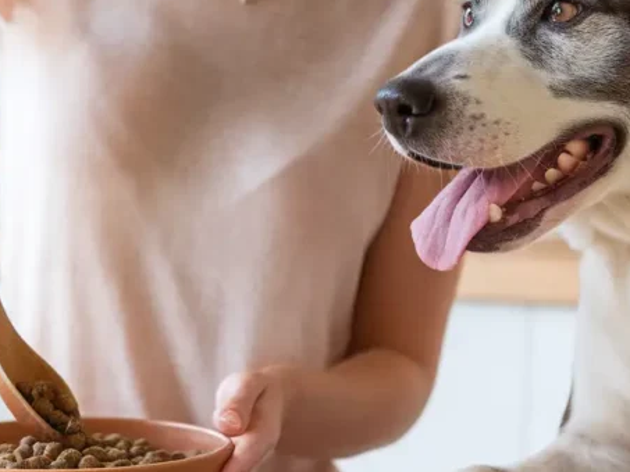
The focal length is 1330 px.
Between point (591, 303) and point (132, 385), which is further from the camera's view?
point (132, 385)

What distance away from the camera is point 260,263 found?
151 centimetres

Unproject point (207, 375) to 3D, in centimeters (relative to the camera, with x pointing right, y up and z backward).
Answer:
(-12, -16, -154)

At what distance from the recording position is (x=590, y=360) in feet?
4.18

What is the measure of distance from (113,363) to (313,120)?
363mm

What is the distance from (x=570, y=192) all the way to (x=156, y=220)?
543 millimetres

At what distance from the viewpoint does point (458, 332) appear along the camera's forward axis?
2.72 metres

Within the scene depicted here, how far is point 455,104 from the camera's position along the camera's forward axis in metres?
1.14

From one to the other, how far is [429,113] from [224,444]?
1.08 ft

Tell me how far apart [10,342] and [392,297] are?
1.95 feet

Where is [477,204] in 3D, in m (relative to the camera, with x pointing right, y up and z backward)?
(0.14, 0.03, -1.16)

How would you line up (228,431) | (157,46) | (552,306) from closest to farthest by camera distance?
(228,431) < (157,46) < (552,306)

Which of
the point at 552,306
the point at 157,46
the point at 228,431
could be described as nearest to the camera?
the point at 228,431

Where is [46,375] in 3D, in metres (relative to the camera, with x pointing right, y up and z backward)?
(-0.23, -0.12, -1.12)

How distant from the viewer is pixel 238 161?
1.51 metres

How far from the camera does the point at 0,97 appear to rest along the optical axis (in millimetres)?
1637

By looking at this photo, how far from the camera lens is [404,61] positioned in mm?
1522

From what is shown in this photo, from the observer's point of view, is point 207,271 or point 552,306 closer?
point 207,271

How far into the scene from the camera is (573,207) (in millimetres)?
1138

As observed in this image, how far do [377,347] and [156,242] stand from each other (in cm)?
30

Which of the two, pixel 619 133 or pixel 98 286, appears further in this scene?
pixel 98 286

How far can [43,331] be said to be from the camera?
1.56 metres

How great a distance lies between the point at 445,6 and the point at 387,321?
377 millimetres
